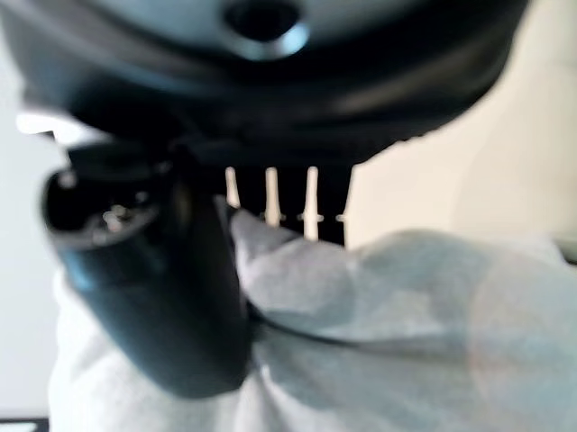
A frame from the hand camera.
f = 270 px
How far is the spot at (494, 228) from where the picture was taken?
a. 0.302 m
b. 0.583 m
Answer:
a.
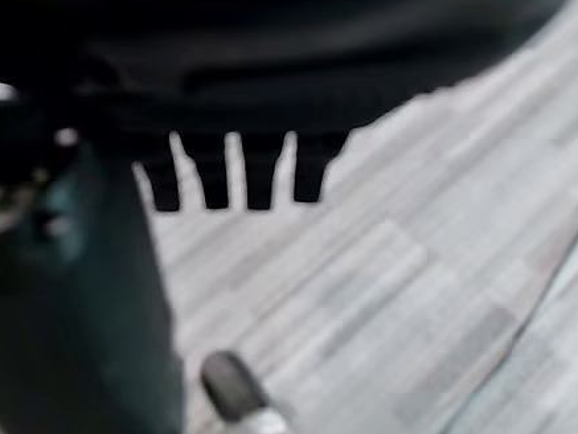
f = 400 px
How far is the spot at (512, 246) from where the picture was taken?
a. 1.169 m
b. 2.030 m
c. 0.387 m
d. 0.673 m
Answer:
d.
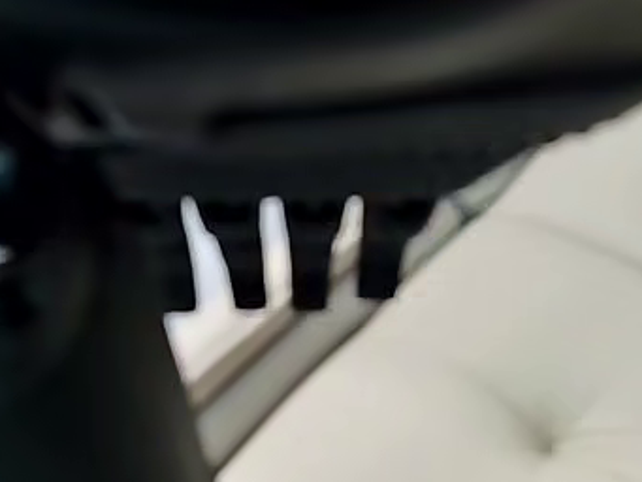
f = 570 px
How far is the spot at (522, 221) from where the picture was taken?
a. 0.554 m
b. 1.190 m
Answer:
a.
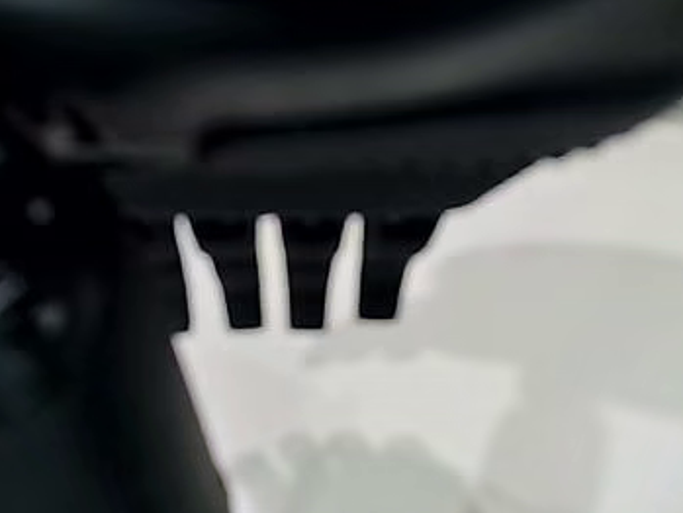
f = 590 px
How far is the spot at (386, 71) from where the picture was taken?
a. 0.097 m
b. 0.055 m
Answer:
b.
